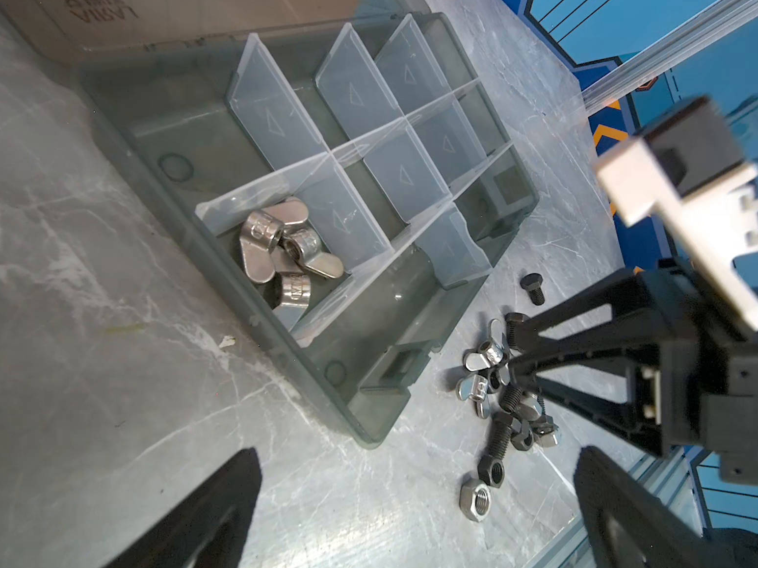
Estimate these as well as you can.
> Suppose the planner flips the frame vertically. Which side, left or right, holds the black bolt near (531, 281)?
right
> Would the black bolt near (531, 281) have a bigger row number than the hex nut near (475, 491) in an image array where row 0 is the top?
no
